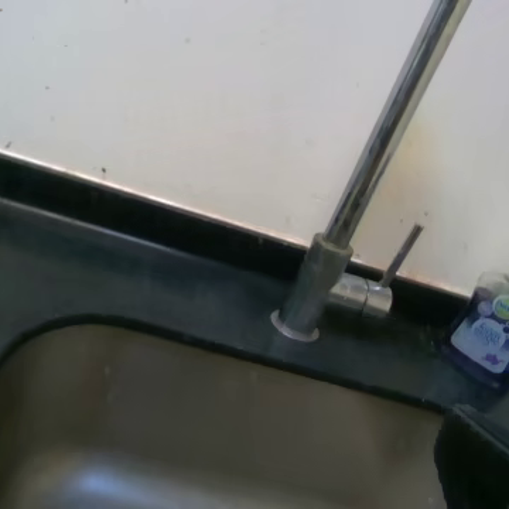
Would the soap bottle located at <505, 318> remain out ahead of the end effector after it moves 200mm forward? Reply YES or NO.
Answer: YES.
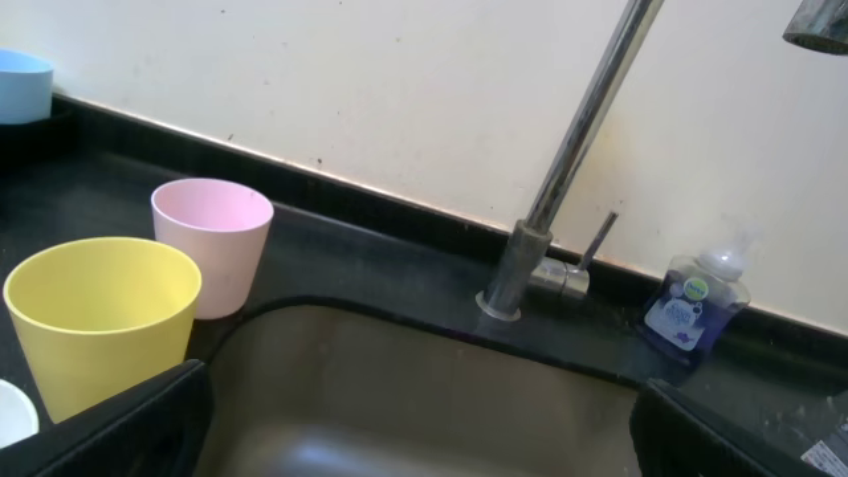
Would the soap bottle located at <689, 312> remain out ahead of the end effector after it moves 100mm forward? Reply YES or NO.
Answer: YES.
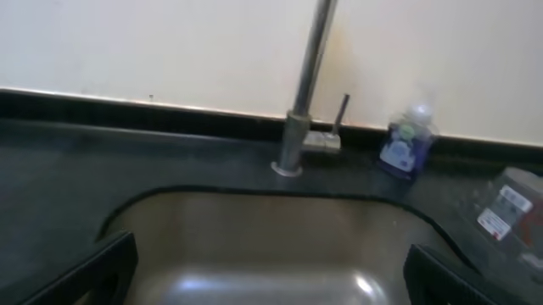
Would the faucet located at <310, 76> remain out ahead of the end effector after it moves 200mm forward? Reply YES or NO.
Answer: YES.
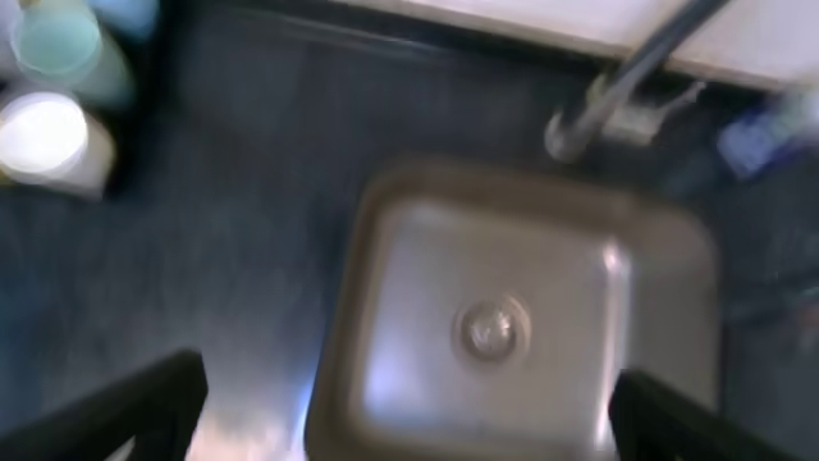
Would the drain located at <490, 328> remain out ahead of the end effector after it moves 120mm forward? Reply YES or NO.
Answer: YES.
